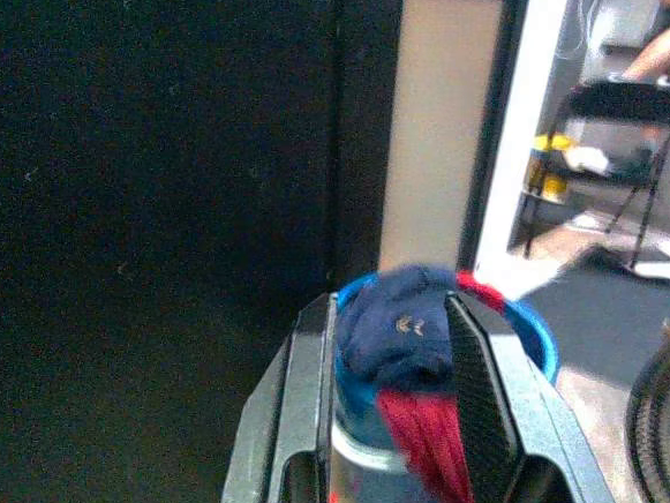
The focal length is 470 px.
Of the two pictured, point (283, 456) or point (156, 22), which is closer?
point (283, 456)

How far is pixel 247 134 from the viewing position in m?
0.512

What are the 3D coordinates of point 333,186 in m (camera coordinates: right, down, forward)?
(-0.002, -0.090, 0.647)

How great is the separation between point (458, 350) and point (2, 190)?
1.326 ft

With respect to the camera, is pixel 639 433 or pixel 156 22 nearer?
pixel 156 22

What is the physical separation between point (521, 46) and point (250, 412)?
1.385 meters

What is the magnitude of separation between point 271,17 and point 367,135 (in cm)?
22.7

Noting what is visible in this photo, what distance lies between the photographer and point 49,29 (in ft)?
1.165

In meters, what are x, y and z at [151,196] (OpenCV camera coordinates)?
(-0.180, -0.054, 0.462)

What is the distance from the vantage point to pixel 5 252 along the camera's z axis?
392 millimetres

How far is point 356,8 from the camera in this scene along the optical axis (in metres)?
0.566

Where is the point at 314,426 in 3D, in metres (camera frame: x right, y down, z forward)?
(-0.003, 0.026, 0.071)

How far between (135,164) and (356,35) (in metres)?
0.319

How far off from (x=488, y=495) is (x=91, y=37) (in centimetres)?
42.7

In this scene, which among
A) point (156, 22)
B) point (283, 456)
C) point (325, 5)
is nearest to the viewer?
point (283, 456)

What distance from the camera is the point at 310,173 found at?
601mm

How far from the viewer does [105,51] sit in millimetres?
387

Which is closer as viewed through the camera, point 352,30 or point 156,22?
point 156,22

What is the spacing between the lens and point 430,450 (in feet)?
1.432

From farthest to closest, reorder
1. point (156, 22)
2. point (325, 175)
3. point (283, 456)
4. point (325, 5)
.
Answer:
point (325, 175) > point (325, 5) > point (156, 22) > point (283, 456)

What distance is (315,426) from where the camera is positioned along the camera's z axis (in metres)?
0.071

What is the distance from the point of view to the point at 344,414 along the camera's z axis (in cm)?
53.5

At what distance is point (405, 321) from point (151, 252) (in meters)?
0.302
